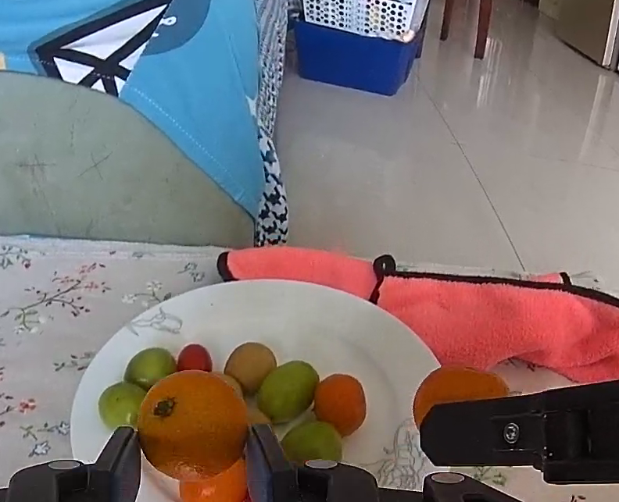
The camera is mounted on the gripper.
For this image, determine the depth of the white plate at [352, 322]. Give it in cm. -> 36.4 cm from the camera.
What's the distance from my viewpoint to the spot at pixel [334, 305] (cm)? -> Close to 37.4 cm.
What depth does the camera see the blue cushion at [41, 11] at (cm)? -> It's roughly 34.9 cm from the lens.
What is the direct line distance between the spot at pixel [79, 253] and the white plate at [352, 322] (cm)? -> ~21.9 cm
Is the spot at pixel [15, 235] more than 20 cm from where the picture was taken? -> yes
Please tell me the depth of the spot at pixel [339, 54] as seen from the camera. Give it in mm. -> That's 1792 mm.
